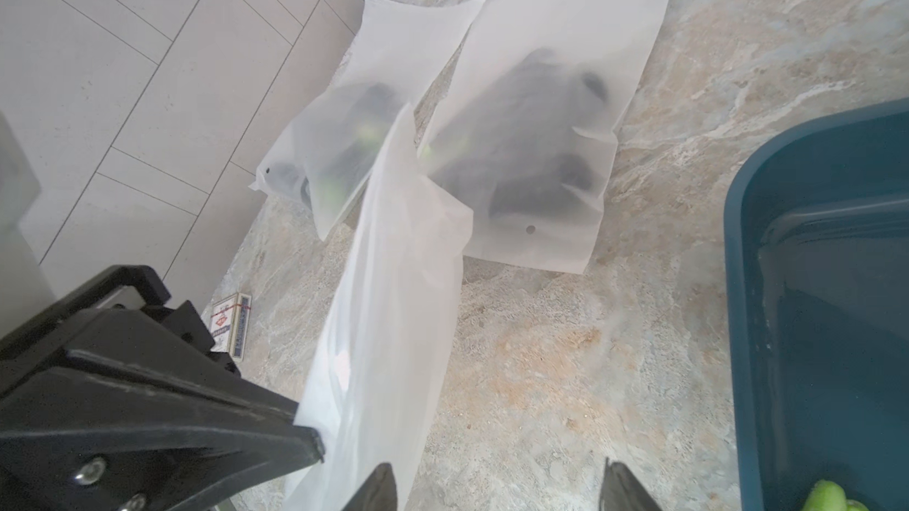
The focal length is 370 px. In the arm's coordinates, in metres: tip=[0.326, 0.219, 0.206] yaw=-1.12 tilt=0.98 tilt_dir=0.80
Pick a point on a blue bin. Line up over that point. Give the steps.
Blue bin: pixel (882, 214)
Spot straight below the gripper: (630, 463)
Gap right in the picture: about 0.170 m
Gap up in the picture: about 0.132 m
Picture right, in the arm's axes = (cos(yaw), sin(yaw)) = (cos(-1.12), sin(-1.12)) = (0.436, -0.900)
Picture up, in the arm's axes = (-sin(yaw), cos(yaw)) = (0.900, 0.436)
Move = gap right * picture right + gap up * picture up = 0.170 * (0.436, -0.900) + 0.132 * (0.900, 0.436) = (0.193, -0.095) m
Goal = tip + move = (0.326, 0.219) + (0.193, -0.095) = (0.519, 0.124) m
Length of the move = sqrt(0.193^2 + (-0.095)^2) = 0.215 m
Lined up already (within 0.02 m)? 0.215 >= 0.02, so no
